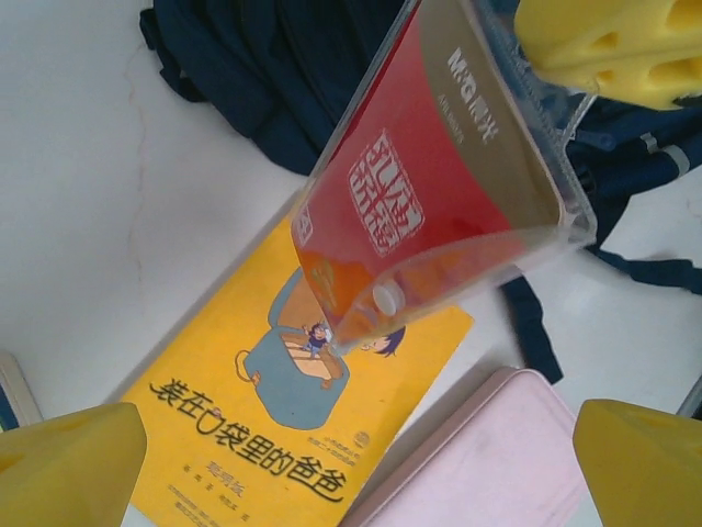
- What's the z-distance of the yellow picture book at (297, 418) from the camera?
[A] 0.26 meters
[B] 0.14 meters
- A
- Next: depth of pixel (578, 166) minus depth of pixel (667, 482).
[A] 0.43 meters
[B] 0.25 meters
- B
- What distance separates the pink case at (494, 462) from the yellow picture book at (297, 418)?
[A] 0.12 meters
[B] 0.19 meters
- A
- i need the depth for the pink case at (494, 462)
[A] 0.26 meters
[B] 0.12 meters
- A
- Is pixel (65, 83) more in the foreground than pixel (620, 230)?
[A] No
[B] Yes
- B
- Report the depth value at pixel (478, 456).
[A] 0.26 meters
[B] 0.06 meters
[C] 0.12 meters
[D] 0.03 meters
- A
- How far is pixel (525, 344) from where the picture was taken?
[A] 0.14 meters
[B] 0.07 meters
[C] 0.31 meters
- C
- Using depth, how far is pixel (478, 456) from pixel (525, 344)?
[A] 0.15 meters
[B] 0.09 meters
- B
